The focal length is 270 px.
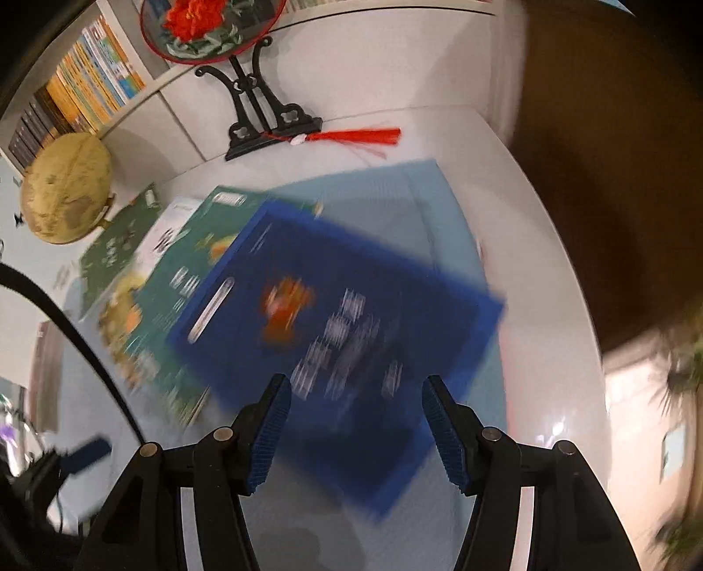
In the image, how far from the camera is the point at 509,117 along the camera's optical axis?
10.89 inches

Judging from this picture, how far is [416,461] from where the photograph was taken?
12.9 centimetres

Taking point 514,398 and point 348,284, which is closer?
point 514,398

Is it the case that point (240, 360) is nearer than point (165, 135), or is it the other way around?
point (240, 360)

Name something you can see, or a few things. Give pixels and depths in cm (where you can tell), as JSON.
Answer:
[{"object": "blue book", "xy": [343, 334], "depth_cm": 16.5}, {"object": "bookshelf", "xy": [88, 75]}]

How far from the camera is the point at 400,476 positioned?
12.7 centimetres

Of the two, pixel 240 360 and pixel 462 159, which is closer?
pixel 240 360

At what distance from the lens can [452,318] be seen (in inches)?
6.11

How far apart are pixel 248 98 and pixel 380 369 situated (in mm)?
349

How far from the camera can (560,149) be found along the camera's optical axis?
216 mm

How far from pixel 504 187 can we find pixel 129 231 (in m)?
0.489

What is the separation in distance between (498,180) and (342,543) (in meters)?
0.316

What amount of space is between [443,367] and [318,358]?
0.074m

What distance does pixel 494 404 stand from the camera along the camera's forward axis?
0.138 m

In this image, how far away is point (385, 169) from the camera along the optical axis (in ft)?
0.782

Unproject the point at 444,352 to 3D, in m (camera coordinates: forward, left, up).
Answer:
(0.148, -0.051, -0.024)

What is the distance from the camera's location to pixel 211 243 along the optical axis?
0.226 meters

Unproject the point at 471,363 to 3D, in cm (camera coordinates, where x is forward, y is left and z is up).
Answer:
(14.3, -6.6, -3.0)
